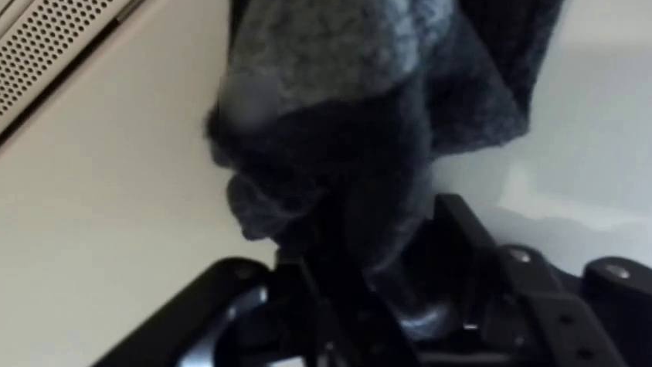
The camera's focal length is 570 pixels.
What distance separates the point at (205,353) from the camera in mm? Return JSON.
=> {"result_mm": 100}
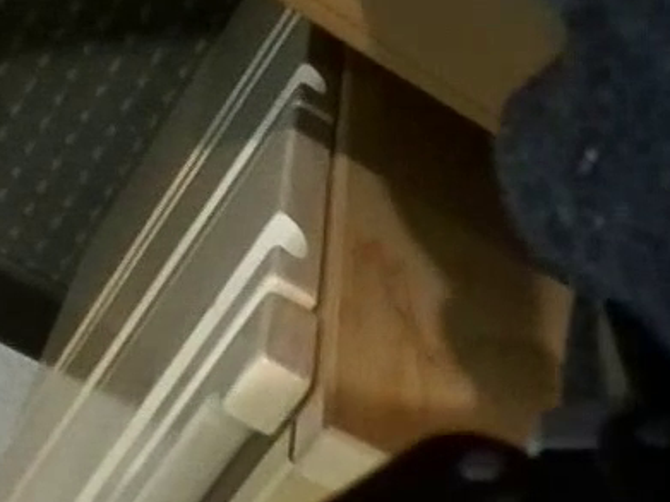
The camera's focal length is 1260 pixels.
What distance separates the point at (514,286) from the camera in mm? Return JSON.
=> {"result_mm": 502}
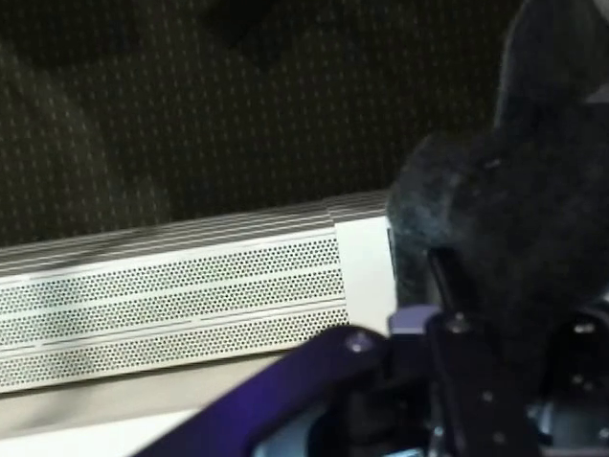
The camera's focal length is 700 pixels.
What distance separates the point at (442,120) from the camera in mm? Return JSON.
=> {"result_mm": 1331}
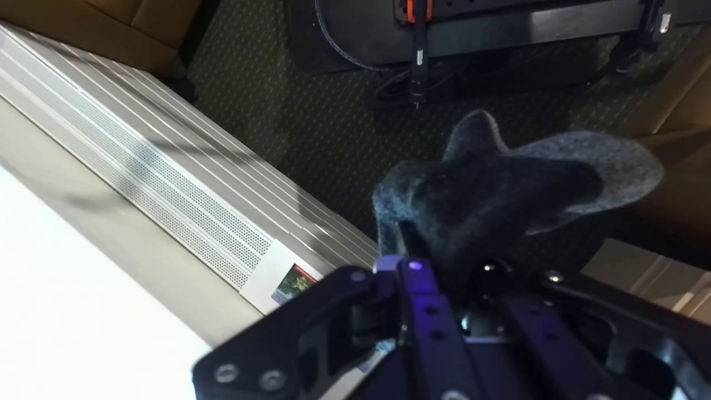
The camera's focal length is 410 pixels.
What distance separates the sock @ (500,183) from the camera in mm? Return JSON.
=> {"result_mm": 142}
